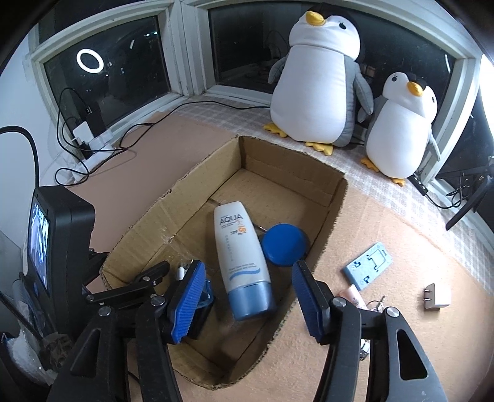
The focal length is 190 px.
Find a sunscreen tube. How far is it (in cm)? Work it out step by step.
Location: (242, 261)
Opposite edges: (219, 265), (263, 254)
Span in the image = √((263 − 219)² + (265 − 254)²) = 45 px
Real span ≈ 4.6 cm
Distance from the camera = focal length × real span ÷ span in the image = 190 × 4.6 ÷ 45 = 19.4 cm
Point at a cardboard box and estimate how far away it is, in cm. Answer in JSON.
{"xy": [280, 185], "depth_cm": 27.6}
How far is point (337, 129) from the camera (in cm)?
29.1
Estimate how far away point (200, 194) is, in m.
0.246
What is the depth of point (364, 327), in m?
0.060
